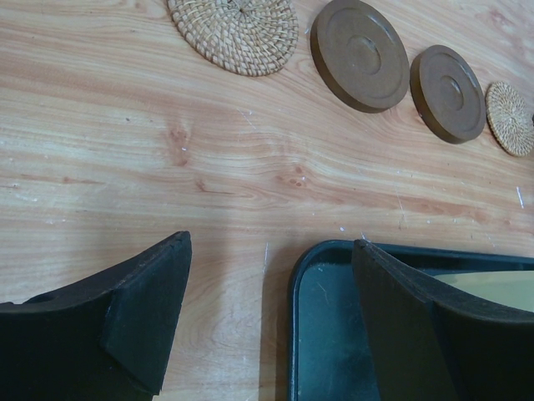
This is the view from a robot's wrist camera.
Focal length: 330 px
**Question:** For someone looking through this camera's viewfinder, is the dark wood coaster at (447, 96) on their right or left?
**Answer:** right

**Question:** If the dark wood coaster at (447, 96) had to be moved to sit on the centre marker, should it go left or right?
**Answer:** left

